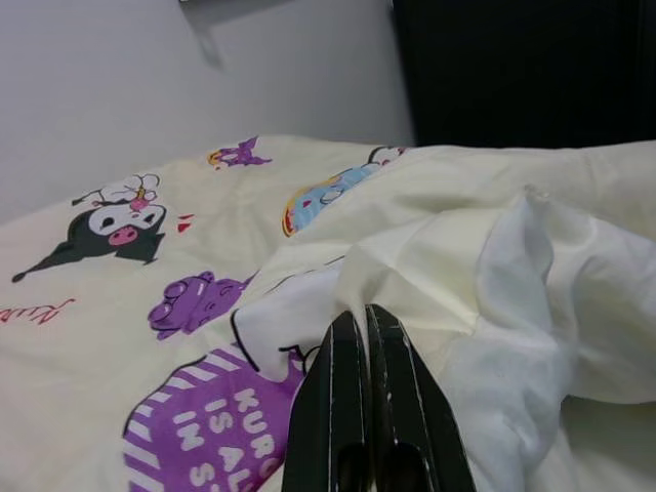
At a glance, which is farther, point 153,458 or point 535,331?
point 153,458

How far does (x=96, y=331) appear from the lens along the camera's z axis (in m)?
0.43

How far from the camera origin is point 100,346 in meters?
0.40

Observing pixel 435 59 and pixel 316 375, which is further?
pixel 435 59

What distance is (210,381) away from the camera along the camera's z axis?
0.20 meters

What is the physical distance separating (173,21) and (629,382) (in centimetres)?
90.6

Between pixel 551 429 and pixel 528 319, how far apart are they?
0.095 feet

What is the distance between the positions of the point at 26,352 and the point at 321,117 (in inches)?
29.56

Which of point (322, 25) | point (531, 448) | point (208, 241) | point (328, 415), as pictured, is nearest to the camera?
point (328, 415)

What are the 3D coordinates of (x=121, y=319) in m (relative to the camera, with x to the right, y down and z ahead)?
(-0.218, 0.075, 0.434)

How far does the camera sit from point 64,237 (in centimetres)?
62.3

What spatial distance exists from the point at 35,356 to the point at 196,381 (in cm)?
31.6

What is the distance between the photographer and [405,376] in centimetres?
8.1

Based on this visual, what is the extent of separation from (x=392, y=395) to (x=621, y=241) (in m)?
0.12

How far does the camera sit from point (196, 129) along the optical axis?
2.766 ft

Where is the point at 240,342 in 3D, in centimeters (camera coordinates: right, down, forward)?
(-4.5, 4.7, 20.8)

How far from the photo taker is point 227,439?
18.5cm

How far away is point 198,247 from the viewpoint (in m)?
0.53

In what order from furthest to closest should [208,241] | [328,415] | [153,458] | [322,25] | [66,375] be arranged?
[322,25]
[208,241]
[66,375]
[153,458]
[328,415]

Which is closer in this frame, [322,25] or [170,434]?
[170,434]

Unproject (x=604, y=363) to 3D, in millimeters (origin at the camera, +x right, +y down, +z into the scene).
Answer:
(108, 46, 165)

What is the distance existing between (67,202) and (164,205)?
18.0 cm

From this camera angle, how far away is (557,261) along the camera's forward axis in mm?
147
